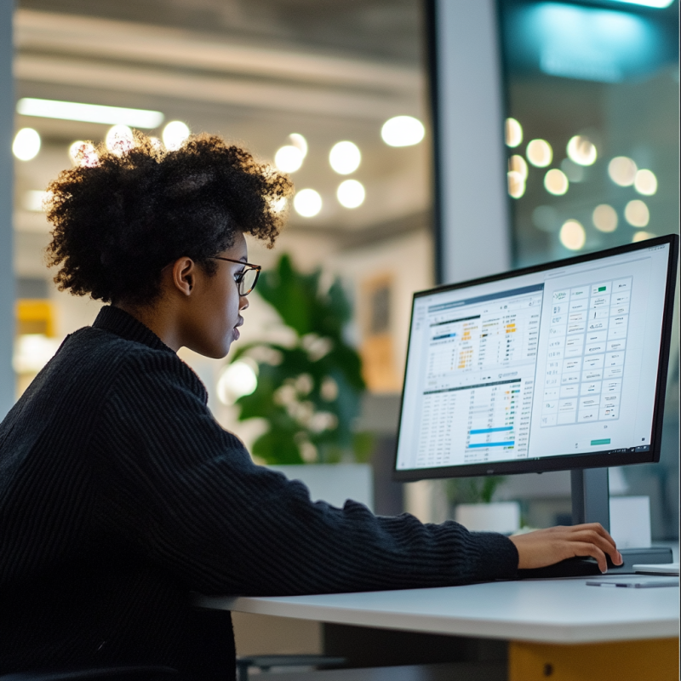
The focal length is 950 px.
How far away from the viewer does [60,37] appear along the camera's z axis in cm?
329

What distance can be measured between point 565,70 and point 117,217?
2.25m

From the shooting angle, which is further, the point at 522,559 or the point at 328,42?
the point at 328,42

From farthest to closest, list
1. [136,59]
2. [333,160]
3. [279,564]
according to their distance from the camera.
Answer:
[333,160] → [136,59] → [279,564]

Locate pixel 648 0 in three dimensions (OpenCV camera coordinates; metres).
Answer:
(1.04, -1.15, 3.21)

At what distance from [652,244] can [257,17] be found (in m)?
2.53

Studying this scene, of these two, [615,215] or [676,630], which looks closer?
[676,630]

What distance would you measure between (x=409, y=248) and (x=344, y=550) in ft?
10.3

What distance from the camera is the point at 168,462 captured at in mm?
1127

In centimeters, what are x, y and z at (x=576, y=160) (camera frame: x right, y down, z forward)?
(79, -60, 319)

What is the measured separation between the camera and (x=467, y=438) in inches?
64.6

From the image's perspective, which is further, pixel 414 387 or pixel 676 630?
pixel 414 387

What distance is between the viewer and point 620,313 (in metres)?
1.46

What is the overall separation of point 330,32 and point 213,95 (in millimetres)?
575

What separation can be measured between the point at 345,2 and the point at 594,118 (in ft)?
3.77

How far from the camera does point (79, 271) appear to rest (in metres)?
1.49

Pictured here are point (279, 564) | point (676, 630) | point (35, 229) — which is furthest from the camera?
point (35, 229)

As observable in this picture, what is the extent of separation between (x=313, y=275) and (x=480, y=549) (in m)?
2.76

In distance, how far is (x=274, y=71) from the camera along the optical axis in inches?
161

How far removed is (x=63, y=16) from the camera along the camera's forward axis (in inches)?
126

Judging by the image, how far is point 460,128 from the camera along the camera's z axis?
3180mm

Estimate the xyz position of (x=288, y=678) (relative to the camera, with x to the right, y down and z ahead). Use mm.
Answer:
(-77, 497, 1401)

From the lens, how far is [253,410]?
3.74m
